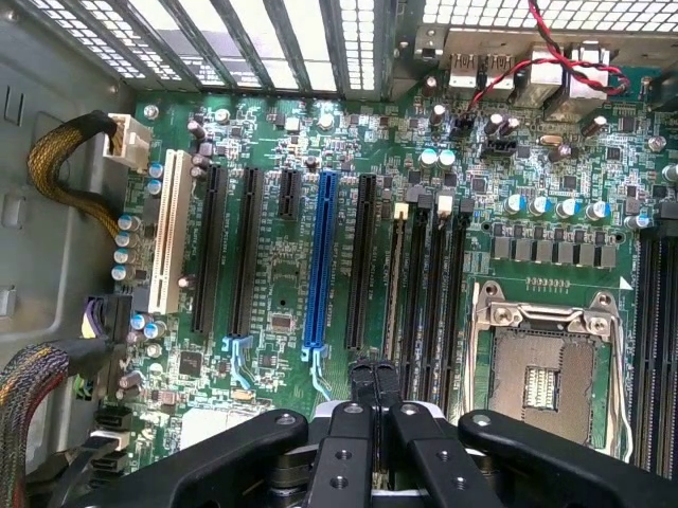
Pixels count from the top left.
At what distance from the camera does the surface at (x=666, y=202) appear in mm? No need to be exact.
205mm
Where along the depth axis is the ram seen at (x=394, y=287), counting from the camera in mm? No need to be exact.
214mm
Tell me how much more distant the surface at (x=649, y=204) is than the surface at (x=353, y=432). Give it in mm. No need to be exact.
113mm
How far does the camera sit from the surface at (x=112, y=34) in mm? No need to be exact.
180mm
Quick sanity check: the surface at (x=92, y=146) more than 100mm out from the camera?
Yes
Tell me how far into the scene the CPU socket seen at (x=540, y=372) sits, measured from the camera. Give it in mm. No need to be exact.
208mm
